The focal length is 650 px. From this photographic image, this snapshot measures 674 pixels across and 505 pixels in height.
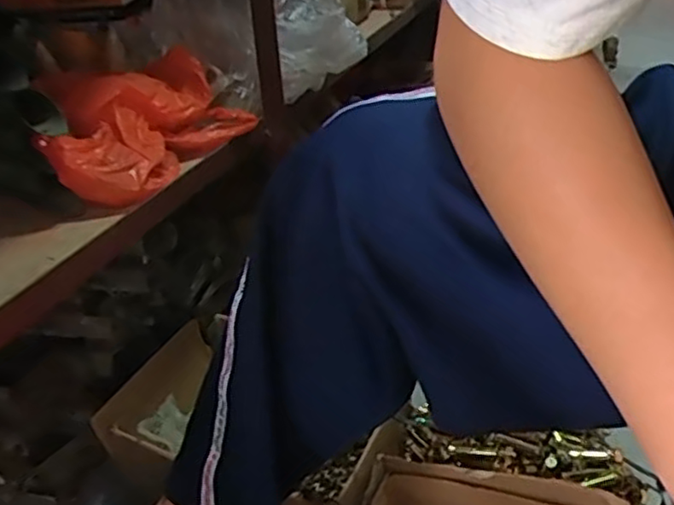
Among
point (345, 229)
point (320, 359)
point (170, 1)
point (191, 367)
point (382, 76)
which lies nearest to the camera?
point (345, 229)

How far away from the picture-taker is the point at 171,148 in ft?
2.309

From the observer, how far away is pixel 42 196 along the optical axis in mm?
636

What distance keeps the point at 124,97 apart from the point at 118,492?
1.426 feet

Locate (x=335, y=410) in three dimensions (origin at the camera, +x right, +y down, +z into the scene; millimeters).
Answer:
(-1, 103, 424)

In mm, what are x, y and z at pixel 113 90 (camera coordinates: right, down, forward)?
(-228, -164, 664)

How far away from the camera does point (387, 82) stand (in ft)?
5.036

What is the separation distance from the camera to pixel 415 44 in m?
1.615

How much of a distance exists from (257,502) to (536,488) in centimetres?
25.2

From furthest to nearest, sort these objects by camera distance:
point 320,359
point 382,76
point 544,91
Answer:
point 382,76 > point 320,359 > point 544,91

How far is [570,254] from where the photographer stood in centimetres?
27.0

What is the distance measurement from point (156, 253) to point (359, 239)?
478 millimetres

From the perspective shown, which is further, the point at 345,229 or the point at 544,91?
the point at 345,229

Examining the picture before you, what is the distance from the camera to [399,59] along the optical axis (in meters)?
1.564

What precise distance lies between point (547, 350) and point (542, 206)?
4.66 inches

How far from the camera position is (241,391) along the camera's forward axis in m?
0.468

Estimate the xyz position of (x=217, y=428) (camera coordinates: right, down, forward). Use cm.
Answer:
(-8.8, 12.9, 47.9)

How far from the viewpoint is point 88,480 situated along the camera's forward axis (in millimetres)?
727

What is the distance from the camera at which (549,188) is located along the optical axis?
27.6cm

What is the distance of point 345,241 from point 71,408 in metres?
0.491

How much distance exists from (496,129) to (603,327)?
9.8 centimetres

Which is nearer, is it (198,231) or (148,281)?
(148,281)

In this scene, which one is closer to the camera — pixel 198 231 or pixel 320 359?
pixel 320 359
